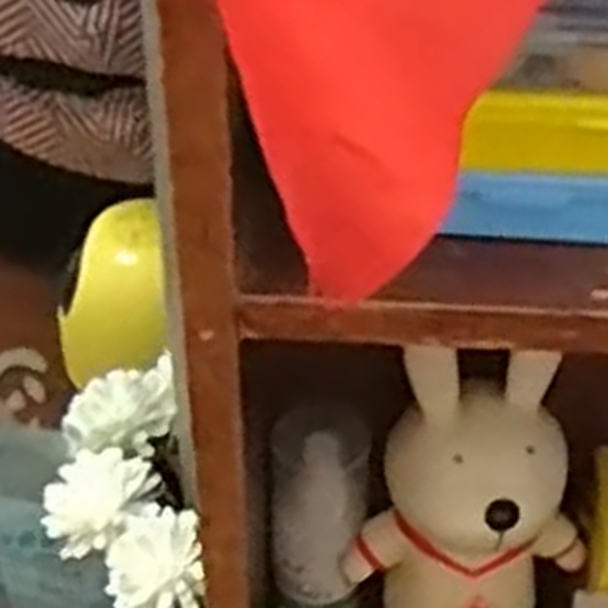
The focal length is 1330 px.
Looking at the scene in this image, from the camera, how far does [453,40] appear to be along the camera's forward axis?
263mm

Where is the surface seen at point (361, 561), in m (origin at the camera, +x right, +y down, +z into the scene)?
(0.023, 0.104, 0.533)

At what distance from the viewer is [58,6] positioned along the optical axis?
0.831m

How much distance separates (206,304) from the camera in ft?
1.196

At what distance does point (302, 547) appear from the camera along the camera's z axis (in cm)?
54.4

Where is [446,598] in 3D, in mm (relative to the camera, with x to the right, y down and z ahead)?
(56, 116, 514)

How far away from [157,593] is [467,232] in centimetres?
21.8

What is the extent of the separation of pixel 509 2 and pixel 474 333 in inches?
4.66

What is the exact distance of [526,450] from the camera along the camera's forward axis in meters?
0.475

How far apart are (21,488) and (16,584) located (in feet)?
0.174

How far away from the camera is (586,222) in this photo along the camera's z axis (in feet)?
1.238

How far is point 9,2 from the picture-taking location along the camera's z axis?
0.865m

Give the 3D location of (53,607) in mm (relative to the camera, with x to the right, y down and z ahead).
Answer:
(-113, 138, 606)

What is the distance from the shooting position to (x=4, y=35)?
88.7cm

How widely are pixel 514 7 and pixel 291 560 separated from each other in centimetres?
32.4

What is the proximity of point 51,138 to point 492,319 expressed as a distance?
0.601m

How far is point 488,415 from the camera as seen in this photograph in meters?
0.479
